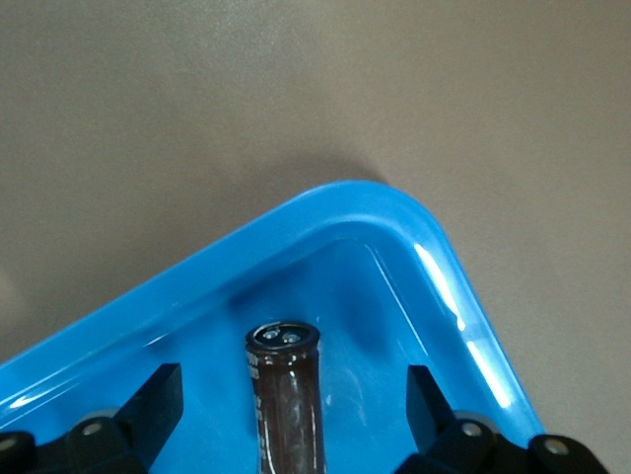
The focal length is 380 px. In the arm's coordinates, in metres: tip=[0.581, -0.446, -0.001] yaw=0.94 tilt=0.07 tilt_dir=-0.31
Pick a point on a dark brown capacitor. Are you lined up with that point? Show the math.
Dark brown capacitor: at (285, 405)
Spot straight below the gripper: (294, 385)
Offset right in the picture: about -0.002 m
Offset up in the picture: about 0.007 m (measured parallel to the ground, though from here the point appears below the landing spot)
Picture right, in the arm's axes = (cos(yaw), sin(yaw)) = (cos(0.94), sin(0.94)) = (0.590, 0.808)
Picture up, in the arm's axes = (-sin(yaw), cos(yaw)) = (-0.808, 0.590)
Move = offset right * picture right + offset up * picture up = -0.002 * (0.590, 0.808) + 0.007 * (-0.808, 0.590) = (-0.007, 0.003) m
Target = tip + move = (0.581, -0.446) + (-0.007, 0.003) = (0.574, -0.443) m
Distance to move = sqrt((-0.007)^2 + 0.003^2) = 0.008 m
Lined up (within 0.02 m)? 0.008 < 0.02, so yes
